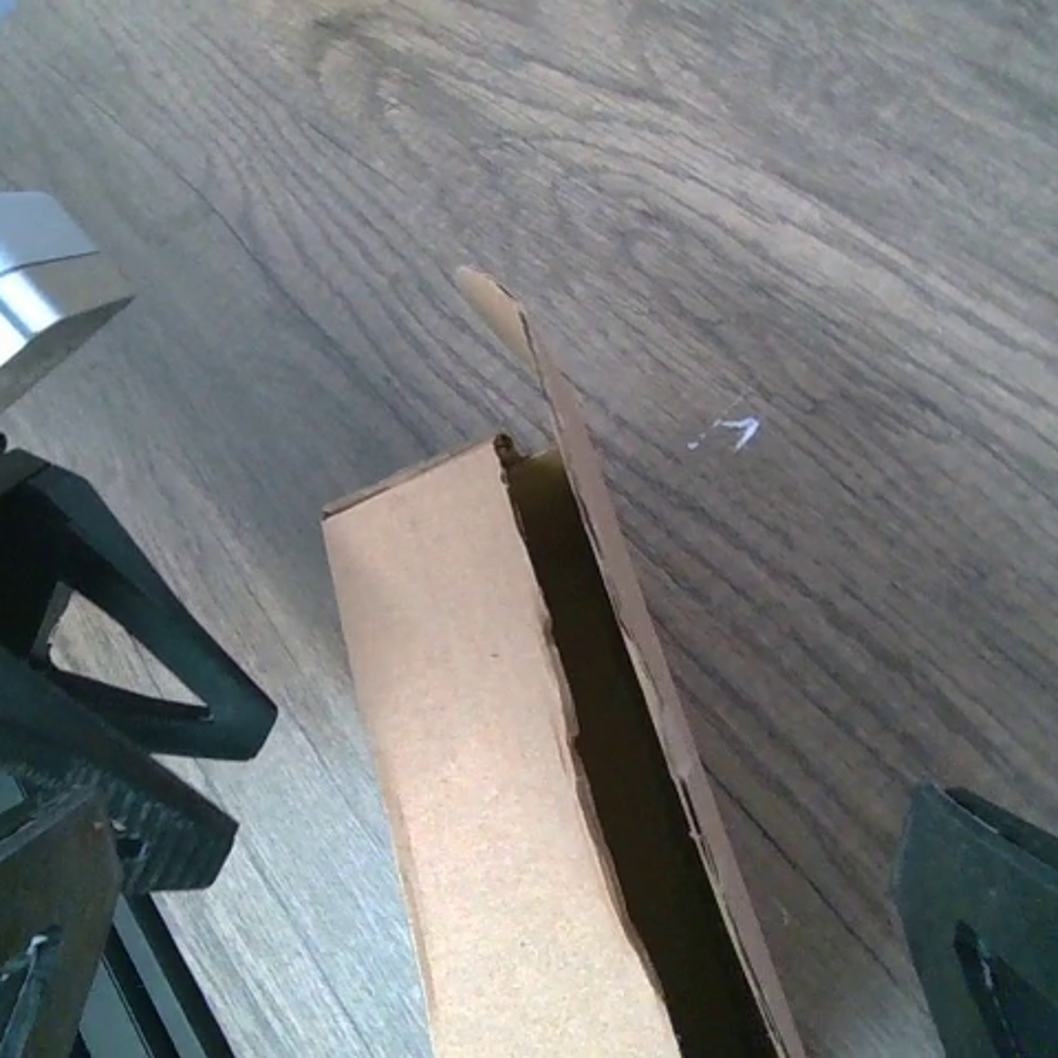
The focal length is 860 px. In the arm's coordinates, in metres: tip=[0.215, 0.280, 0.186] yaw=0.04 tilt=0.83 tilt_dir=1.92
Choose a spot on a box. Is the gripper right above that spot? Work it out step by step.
Box: at (576, 893)
Spot straight below the gripper: (694, 836)
Gap right in the picture ≈ -0.012 m
Gap up in the picture ≈ -0.011 m
Picture right, in the arm's axes = (cos(yaw), sin(yaw)) = (cos(0.04), sin(0.04)) = (0.999, 0.040)
Picture up, in the arm's axes = (-sin(yaw), cos(yaw)) = (-0.040, 0.999)
Move = gap right * picture right + gap up * picture up = -0.012 * (0.999, 0.040) + (-0.011) * (-0.040, 0.999) = (-0.012, -0.011) m
Goal = tip + move = (0.215, 0.280) + (-0.012, -0.011) = (0.203, 0.269) m
Distance to move = sqrt((-0.012)^2 + (-0.011)^2) = 0.016 m
Lined up (within 0.02 m)? 0.016 < 0.02, so yes
